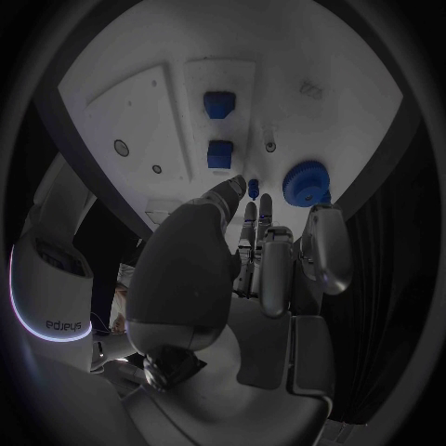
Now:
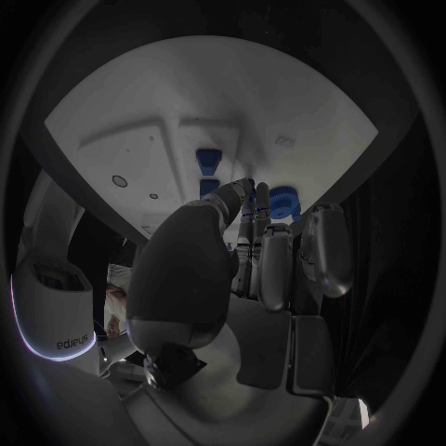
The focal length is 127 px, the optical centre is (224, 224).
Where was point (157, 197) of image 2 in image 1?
[160, 170]
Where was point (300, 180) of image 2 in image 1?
[331, 154]
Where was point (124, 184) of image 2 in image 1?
[126, 152]
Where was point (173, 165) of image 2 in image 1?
[178, 123]
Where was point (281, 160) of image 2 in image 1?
[307, 118]
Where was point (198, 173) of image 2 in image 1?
[206, 130]
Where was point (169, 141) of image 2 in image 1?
[174, 91]
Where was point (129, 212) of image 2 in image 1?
[134, 196]
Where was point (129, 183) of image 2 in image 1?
[131, 150]
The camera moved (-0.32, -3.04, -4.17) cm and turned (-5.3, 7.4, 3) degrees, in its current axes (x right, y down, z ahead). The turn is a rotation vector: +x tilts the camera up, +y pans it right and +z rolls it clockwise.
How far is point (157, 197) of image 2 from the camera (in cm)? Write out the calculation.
In image 1: (160, 170)
Lens distortion: too large to triangulate
Estimated depth ≈ 16.6 cm
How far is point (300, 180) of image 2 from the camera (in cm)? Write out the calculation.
In image 1: (331, 154)
Lens distortion: too large to triangulate
Estimated depth ≈ 15.2 cm
